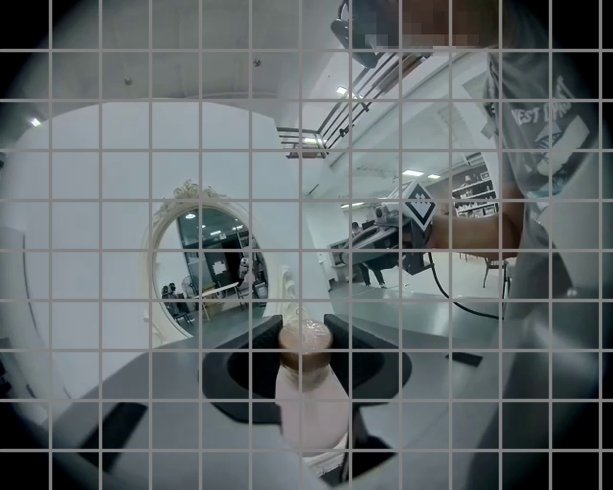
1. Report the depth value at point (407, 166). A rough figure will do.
It's roughly 3186 millimeters from the lens.
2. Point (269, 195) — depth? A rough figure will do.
About 615 millimeters from the camera.
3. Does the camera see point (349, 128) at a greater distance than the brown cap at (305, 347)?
Yes
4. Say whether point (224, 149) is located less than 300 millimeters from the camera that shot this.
No
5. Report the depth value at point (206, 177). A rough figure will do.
The depth is 498 millimeters.
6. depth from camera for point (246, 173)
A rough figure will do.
Approximately 576 millimeters.
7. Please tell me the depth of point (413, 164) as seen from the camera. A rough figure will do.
It's roughly 3063 millimeters from the lens.
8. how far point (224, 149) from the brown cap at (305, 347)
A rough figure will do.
Around 775 millimeters.
